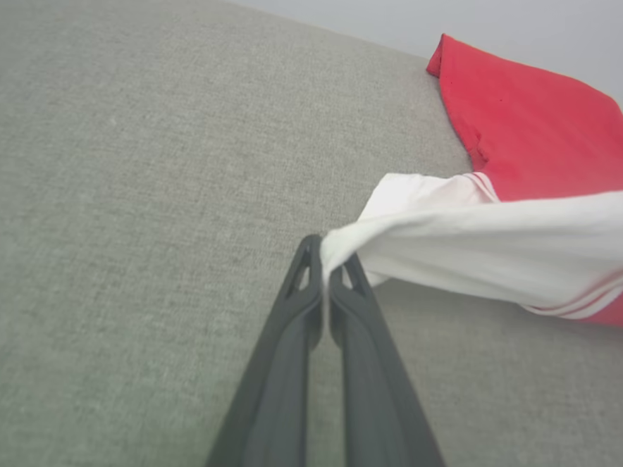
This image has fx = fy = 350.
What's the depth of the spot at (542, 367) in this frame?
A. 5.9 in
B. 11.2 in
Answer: A
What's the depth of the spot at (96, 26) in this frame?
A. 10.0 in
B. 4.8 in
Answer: A
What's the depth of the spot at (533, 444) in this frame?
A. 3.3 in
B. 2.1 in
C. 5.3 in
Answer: C
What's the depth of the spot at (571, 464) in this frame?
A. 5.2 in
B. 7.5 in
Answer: A
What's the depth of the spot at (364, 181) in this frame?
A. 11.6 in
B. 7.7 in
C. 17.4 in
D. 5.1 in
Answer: B
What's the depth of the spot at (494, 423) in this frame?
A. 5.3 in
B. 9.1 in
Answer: A
